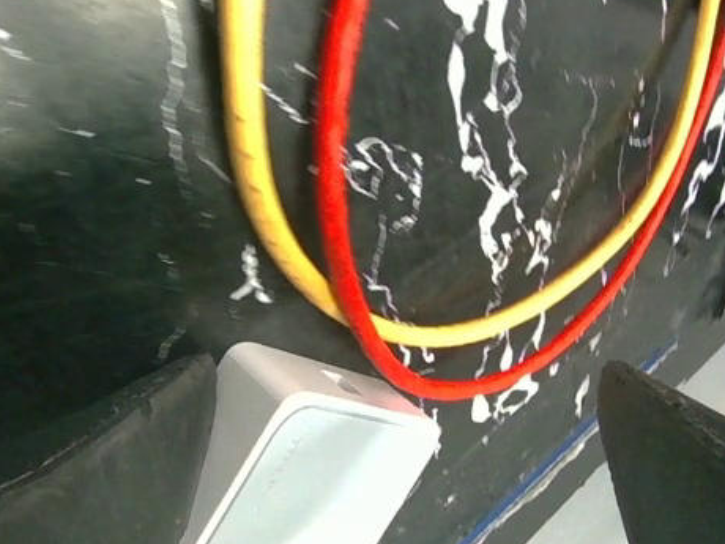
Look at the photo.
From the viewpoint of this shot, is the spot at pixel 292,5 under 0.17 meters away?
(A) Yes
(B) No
(A) Yes
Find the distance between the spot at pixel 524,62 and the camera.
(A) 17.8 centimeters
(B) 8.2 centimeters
(A) 17.8 centimeters
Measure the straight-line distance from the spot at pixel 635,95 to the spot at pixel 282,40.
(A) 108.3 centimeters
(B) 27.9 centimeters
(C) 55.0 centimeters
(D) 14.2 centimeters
(D) 14.2 centimeters
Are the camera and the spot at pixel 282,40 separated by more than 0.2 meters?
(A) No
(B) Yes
(A) No
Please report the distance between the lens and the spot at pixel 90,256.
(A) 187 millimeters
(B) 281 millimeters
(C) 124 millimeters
(C) 124 millimeters
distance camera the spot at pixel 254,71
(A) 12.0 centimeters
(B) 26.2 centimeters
(A) 12.0 centimeters
